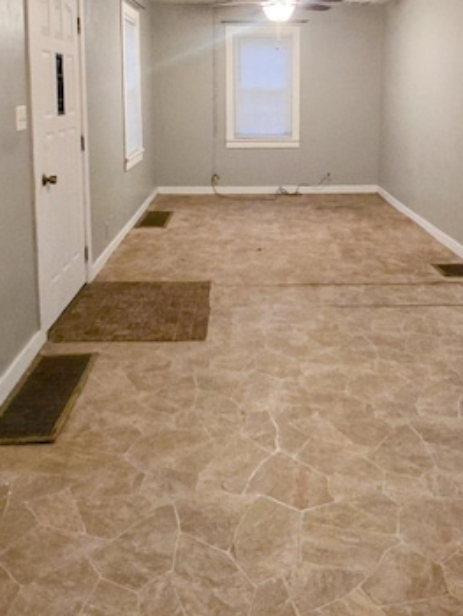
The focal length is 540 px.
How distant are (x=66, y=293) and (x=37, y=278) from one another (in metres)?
0.55

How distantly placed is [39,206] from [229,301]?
1418mm

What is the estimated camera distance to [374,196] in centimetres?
676

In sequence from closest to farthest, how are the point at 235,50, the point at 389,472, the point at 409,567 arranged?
the point at 409,567 < the point at 389,472 < the point at 235,50

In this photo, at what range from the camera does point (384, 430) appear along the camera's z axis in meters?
2.50

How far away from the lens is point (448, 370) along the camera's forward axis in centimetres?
291

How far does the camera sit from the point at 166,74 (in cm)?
635

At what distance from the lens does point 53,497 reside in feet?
7.29

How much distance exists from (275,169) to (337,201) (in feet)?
3.09

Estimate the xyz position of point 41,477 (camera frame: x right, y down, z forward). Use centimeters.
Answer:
(-70, 56, 231)

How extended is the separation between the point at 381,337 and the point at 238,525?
1.56 meters

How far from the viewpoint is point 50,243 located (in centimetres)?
323

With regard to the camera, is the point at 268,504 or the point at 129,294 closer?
the point at 268,504

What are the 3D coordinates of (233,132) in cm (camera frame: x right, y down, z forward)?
(3, -231, 663)

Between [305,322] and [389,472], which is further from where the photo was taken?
[305,322]

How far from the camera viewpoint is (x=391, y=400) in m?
2.69

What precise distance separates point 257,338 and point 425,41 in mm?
3617

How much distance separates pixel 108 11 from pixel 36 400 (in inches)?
124

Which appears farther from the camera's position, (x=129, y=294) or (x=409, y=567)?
(x=129, y=294)

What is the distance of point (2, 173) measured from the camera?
2498 mm

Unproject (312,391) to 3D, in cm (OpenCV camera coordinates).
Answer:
(40, 33, 277)

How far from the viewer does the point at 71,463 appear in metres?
2.38

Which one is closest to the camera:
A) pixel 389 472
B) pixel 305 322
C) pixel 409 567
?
pixel 409 567
